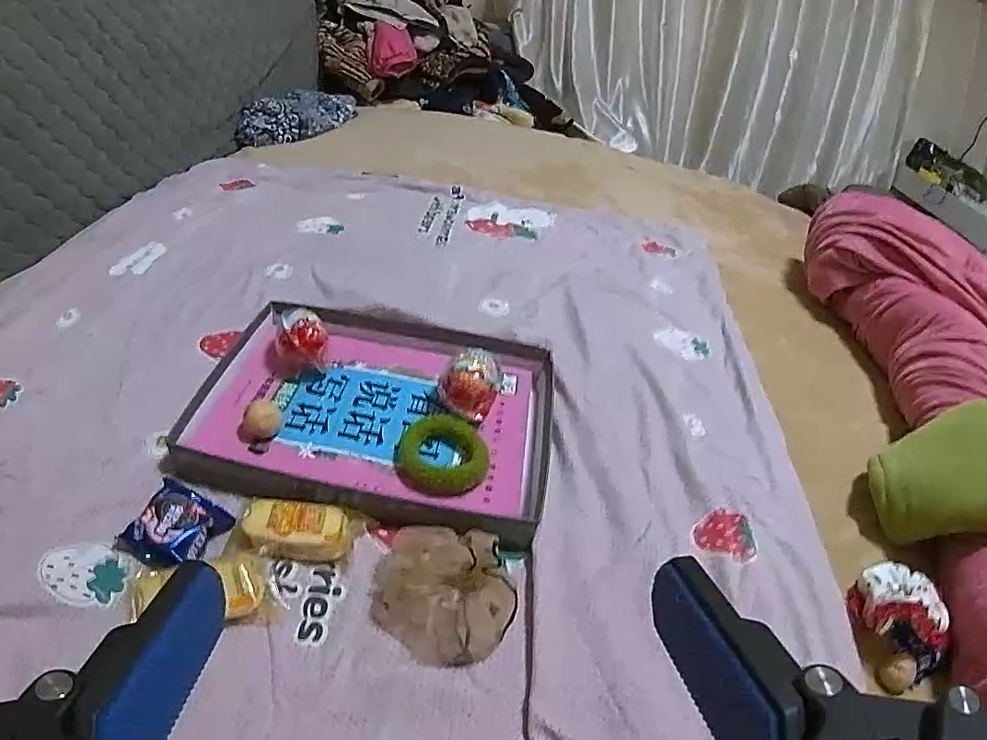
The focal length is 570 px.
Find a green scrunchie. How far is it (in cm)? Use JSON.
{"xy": [435, 479], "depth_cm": 43.8}
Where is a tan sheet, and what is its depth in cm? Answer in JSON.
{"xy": [828, 396], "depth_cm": 62.6}
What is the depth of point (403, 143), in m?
1.268
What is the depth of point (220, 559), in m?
0.346
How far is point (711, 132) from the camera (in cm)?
224.5
